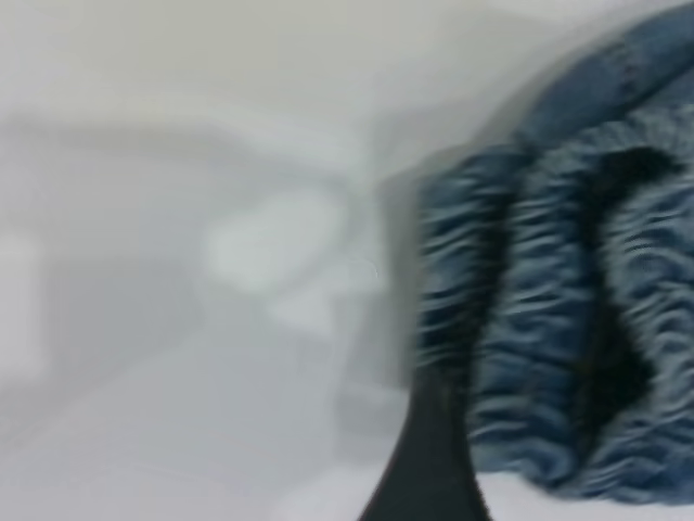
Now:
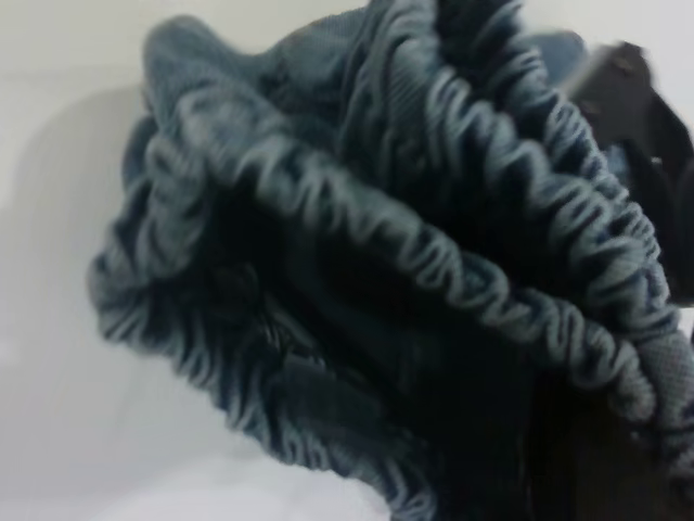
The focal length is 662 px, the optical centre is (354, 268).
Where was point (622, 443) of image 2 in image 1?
on the gripper
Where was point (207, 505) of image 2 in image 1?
out of view
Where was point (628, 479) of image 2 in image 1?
on the gripper
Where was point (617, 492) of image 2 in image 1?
on the gripper
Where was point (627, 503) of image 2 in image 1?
on the gripper
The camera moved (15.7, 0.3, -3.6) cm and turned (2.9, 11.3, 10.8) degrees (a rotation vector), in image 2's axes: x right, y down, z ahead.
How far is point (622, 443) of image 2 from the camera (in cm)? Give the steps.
In image 1: it moves with the camera, so can't triangulate
Depth ≈ 10.4 cm
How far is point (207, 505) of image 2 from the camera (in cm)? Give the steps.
In image 1: out of view, so can't triangulate
Depth ≈ 32.0 cm
